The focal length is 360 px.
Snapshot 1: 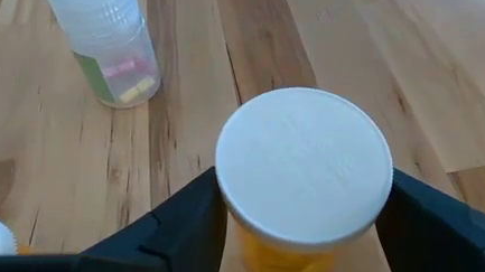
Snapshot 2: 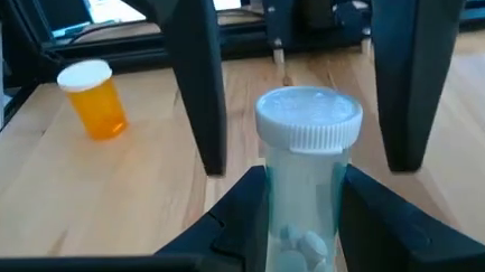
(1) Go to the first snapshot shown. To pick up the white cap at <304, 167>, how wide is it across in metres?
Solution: 0.044 m.
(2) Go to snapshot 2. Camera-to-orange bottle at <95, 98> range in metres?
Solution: 0.323 m.
